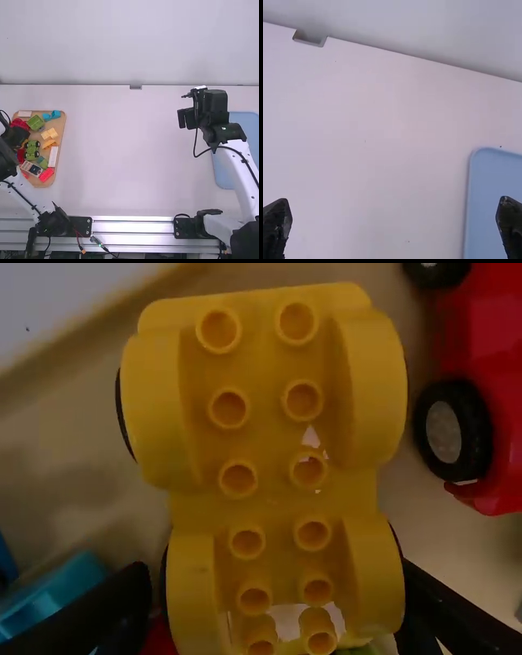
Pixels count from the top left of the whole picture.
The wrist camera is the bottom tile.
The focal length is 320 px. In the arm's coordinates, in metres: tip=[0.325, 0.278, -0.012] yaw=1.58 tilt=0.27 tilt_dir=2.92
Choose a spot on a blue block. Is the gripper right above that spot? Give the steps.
Blue block: pixel (53, 594)
Spot straight below the gripper: (269, 577)
Gap right in the picture ≈ -0.057 m
Gap up in the picture ≈ 0.003 m
Picture right, in the arm's axes = (cos(yaw), sin(yaw)) = (cos(1.58), sin(1.58)) = (-0.009, 1.000)
Picture up, in the arm's axes = (-sin(yaw), cos(yaw)) = (-1.000, -0.009)
Move = gap right × picture right + gap up × picture up = -0.057 × (-0.009, 1.000) + 0.003 × (-1.000, -0.009) = (-0.002, -0.057) m
New position = tip + move = (0.325, 0.278) + (-0.002, -0.057) = (0.323, 0.221) m
Length of the move = √((-0.002)² + (-0.057)²) = 0.057 m
Lined up (within 0.02 m)? 0.057 ≥ 0.02, so no
